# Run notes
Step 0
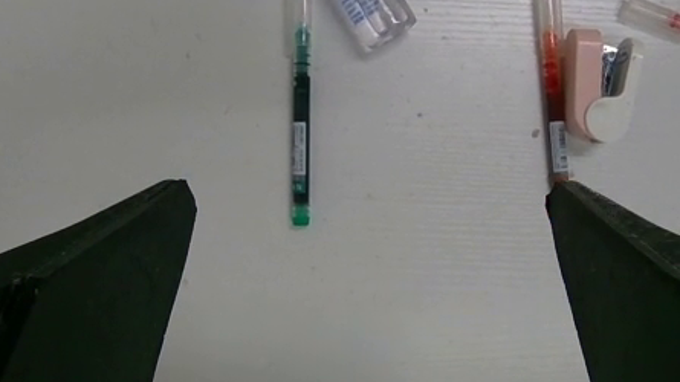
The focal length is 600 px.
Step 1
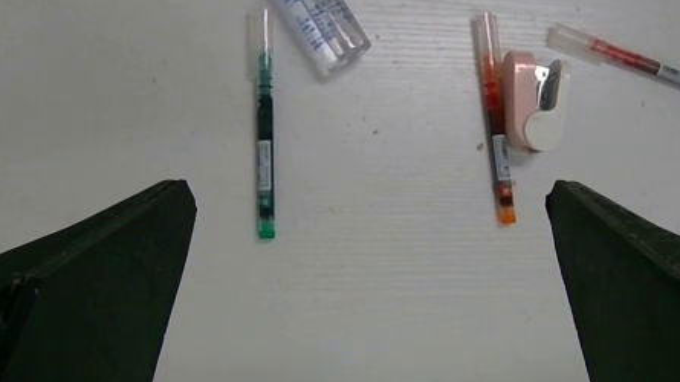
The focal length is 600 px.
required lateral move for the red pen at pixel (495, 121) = right
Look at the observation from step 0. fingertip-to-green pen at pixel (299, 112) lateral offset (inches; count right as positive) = -1.8
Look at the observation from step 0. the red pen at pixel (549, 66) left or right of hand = right
